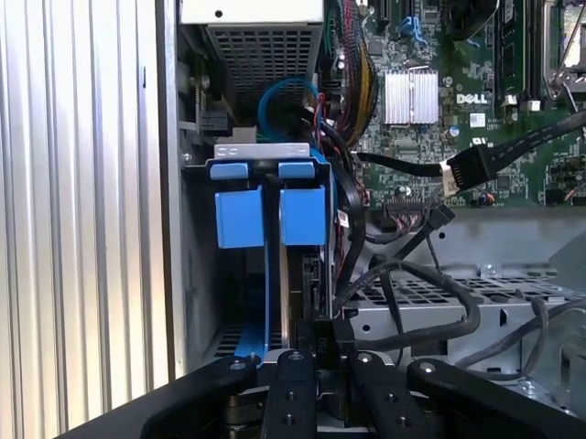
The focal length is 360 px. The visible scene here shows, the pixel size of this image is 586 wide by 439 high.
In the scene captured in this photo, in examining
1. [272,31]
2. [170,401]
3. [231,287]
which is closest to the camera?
[170,401]

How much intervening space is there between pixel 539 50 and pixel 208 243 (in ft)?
1.012

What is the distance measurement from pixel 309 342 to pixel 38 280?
0.294 m

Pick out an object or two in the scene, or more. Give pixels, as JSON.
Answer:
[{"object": "loose black disk wire", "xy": [461, 167]}]

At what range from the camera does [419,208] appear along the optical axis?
0.301 metres

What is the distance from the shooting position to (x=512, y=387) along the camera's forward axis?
210 millimetres

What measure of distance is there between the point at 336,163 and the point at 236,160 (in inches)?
2.92

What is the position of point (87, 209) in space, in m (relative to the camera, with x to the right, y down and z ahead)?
(-0.183, -0.012, 0.319)

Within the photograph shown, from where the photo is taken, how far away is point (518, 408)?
0.275 feet

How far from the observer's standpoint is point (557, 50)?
0.300 m

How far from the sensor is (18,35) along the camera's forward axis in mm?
313

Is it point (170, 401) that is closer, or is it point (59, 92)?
point (170, 401)

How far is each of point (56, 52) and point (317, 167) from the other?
29.1 cm

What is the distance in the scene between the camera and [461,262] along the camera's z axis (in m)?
0.321

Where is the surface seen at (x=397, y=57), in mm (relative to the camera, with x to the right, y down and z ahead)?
(87, -138, 299)

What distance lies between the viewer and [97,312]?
32.2cm

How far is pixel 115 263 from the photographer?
0.321 meters
